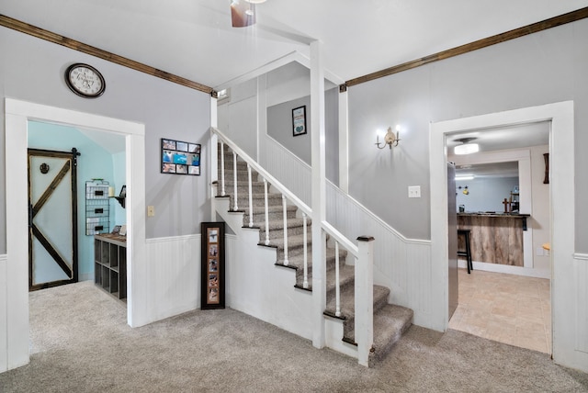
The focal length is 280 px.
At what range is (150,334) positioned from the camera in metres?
2.70

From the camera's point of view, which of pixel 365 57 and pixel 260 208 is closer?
pixel 365 57

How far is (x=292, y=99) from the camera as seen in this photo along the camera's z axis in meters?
4.30

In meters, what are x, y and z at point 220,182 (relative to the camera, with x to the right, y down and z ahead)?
(-0.91, -0.18, 3.54)

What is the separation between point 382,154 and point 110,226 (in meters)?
4.61

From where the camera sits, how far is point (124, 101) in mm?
2791

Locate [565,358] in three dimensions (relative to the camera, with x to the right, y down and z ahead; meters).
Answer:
(2.10, 1.26, 2.20)

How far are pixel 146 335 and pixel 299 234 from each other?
1.88 metres

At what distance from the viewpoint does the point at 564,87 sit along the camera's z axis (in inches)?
87.4

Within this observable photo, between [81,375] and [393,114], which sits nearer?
[81,375]

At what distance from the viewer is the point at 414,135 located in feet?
9.66

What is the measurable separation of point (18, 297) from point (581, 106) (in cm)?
455

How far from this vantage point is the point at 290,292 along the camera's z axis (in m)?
2.73

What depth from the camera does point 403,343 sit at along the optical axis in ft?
8.30

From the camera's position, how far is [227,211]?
334 cm

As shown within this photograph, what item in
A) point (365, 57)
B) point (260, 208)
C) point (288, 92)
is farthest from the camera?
point (288, 92)

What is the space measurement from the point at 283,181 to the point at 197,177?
54.5 inches

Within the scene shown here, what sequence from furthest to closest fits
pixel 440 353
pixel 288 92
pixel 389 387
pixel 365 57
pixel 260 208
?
pixel 288 92
pixel 260 208
pixel 365 57
pixel 440 353
pixel 389 387

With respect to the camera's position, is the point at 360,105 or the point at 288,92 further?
the point at 288,92

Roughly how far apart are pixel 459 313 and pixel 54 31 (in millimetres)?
4795

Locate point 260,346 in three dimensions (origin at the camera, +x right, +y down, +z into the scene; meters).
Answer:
(-0.29, 1.31, 2.48)

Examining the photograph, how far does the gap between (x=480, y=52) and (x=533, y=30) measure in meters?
0.37

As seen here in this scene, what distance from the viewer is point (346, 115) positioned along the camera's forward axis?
11.2ft
